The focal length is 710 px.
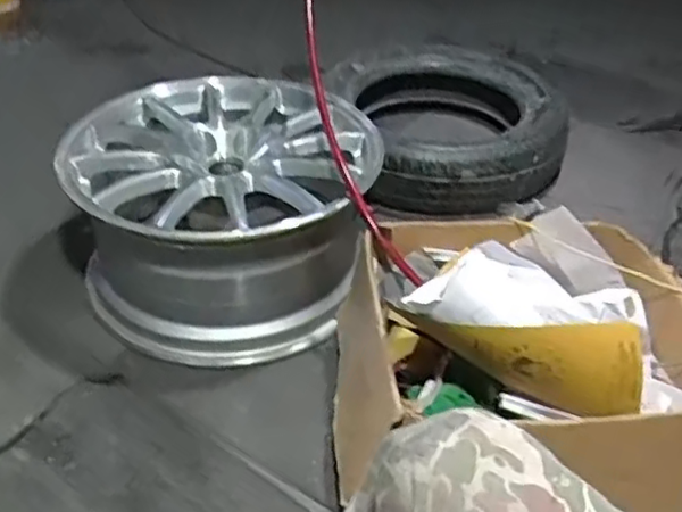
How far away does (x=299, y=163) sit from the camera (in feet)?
3.586

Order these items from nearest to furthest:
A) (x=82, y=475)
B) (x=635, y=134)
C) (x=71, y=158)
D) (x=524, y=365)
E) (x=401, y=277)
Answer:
(x=524, y=365) → (x=82, y=475) → (x=401, y=277) → (x=71, y=158) → (x=635, y=134)

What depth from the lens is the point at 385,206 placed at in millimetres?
1362

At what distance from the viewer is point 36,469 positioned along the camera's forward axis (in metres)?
0.901

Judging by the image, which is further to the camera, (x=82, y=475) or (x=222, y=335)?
(x=222, y=335)

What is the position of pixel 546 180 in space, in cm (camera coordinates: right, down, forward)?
(39.4, -14.5, 137.2)

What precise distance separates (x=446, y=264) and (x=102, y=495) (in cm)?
54.0

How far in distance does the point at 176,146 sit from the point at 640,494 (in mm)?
823

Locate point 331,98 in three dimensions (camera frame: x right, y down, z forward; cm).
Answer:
(-1.7, -27.5, 124.7)

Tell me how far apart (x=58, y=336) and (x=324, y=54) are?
1968 mm

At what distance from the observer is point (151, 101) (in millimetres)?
1219

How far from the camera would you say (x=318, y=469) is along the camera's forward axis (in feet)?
3.021

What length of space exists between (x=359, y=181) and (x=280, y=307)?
0.784 ft

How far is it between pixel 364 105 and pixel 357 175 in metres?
0.678

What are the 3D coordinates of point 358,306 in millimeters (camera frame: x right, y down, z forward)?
(25, 72, 1022)

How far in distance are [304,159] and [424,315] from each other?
0.425 m

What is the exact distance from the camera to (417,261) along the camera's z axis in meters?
1.010

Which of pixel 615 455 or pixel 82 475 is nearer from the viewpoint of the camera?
pixel 615 455

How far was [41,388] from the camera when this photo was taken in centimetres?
100.4

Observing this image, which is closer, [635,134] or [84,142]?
[84,142]

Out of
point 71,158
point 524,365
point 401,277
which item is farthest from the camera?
point 71,158

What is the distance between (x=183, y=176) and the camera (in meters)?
1.057

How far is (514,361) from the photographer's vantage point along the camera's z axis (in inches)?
29.62
